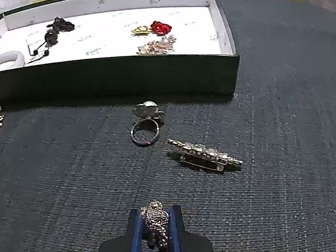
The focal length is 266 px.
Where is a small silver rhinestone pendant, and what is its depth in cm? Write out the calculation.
Position in the image: (155, 223)
Endpoints: (153, 200), (157, 249)
Size in the image = sqrt((157 - 153)^2 + (249 - 200)^2) = 49 px
Real size: about 2.4 cm
Depth = focal length * real size / size in the image = 266 * 2.4 / 49 = 13.0 cm
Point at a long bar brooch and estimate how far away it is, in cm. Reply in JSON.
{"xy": [206, 156], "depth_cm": 14.8}
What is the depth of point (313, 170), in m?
0.142
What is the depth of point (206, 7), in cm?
31.7
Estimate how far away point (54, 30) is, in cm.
28.2
